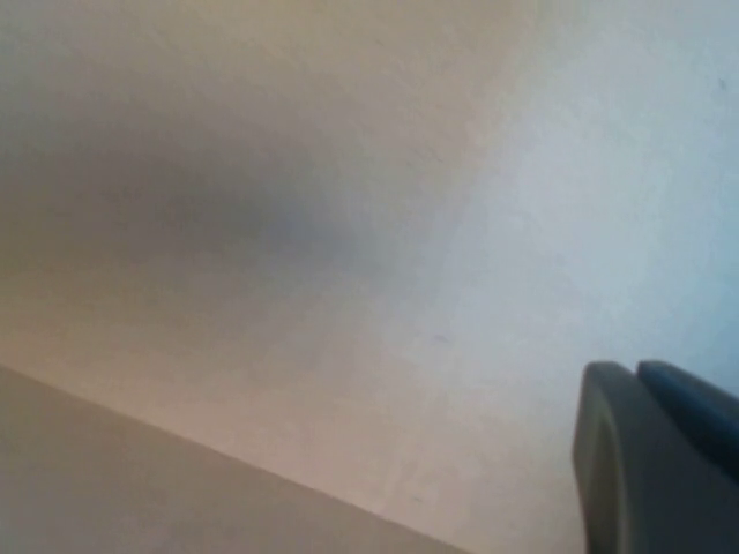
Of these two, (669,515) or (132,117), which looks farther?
(132,117)

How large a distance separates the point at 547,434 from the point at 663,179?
73mm

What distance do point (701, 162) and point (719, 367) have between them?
53 millimetres

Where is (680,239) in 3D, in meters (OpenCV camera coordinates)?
(0.080, -0.011, 0.175)

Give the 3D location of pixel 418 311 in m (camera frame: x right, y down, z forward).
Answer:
(0.016, 0.007, 0.186)

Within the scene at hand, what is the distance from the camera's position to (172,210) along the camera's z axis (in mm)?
188

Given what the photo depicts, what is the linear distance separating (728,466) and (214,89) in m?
0.14

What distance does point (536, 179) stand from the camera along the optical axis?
0.18 metres

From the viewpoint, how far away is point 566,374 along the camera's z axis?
185 millimetres

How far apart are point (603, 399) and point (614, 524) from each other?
0.101ft

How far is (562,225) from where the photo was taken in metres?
0.18

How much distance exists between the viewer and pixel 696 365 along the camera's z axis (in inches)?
7.13

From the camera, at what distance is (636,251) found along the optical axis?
0.580 feet

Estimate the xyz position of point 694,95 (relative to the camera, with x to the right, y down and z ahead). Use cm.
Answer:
(8.0, -4.5, 16.7)

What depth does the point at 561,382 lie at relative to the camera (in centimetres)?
18.6

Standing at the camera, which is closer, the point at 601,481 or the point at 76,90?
the point at 601,481

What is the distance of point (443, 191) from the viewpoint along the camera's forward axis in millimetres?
178

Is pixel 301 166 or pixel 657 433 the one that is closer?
pixel 657 433

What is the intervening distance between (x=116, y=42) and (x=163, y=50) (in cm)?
1.3

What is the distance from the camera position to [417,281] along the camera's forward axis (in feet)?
0.60

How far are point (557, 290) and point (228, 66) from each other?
0.336 ft
